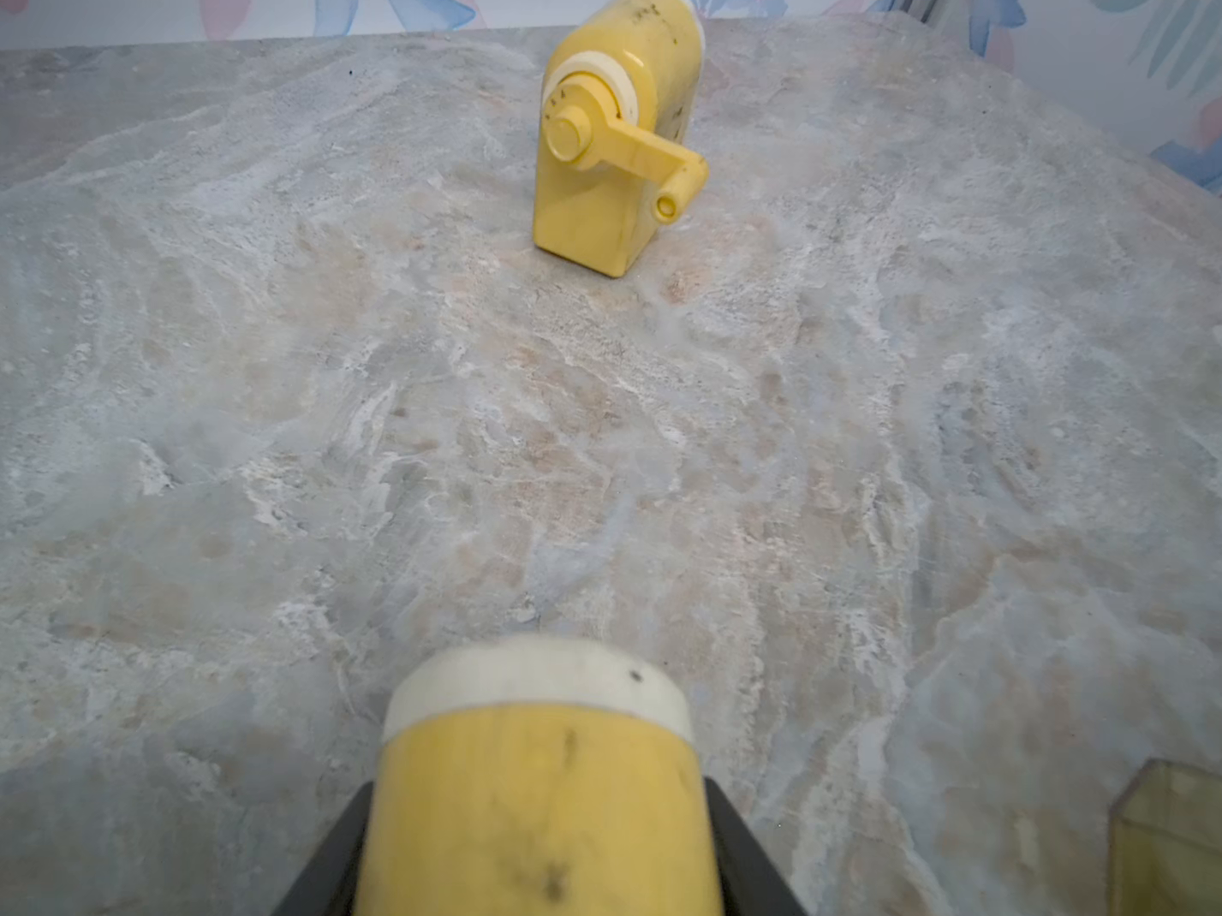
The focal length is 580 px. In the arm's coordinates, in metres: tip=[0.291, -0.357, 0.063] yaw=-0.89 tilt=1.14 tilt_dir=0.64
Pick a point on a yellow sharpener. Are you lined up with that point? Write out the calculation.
Yellow sharpener: pixel (532, 861)
Going straight down, the gripper lands at: (536, 800)
Offset right in the picture ~ -0.004 m
Offset up in the picture ~ -0.012 m
Picture right, in the arm's axes = (cos(yaw), sin(yaw)) = (cos(-0.89), sin(-0.89)) = (0.629, -0.777)
Picture up, in the arm's axes = (-sin(yaw), cos(yaw)) = (0.777, 0.629)
Move = offset right * picture right + offset up * picture up = -0.004 * (0.629, -0.777) + (-0.012) * (0.777, 0.629) = (-0.012, -0.004) m
New position = tip + move = (0.291, -0.357) + (-0.012, -0.004) = (0.279, -0.361) m
Length of the move = sqrt((-0.012)**2 + (-0.004)**2) = 0.013 m
Lined up (within 0.02 m)? 0.013 < 0.02, so yes
